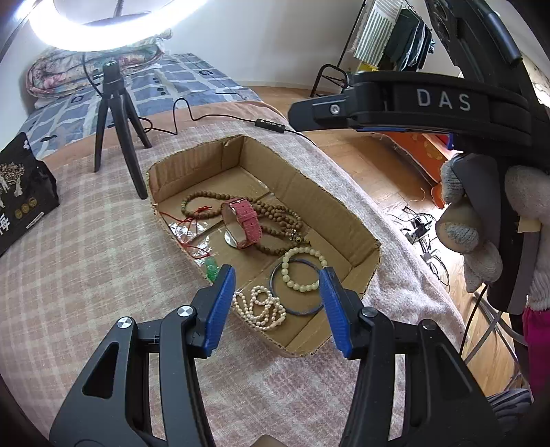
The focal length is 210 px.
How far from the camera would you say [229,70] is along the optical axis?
1.363 meters

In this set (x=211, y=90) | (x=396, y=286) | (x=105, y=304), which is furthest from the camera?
(x=211, y=90)

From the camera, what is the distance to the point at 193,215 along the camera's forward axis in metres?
0.253

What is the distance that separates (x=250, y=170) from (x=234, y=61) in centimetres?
153.5

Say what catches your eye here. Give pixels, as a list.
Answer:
- pearl strand (262,306)

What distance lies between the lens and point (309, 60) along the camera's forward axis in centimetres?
160.7

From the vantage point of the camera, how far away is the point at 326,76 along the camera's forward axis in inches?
61.61

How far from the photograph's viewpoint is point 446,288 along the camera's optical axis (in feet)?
2.360

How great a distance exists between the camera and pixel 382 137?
143.3cm

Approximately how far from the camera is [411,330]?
65mm

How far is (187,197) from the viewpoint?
26.6cm

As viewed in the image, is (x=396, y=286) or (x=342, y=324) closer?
(x=342, y=324)

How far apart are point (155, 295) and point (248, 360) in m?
0.119

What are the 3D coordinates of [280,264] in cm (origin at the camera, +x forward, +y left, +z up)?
(24.3, -0.5, -5.6)

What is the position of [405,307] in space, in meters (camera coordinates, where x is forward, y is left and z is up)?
(0.244, -0.188, -0.131)

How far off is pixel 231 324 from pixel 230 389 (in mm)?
72

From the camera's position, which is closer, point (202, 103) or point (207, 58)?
point (202, 103)

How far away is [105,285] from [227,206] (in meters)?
0.177
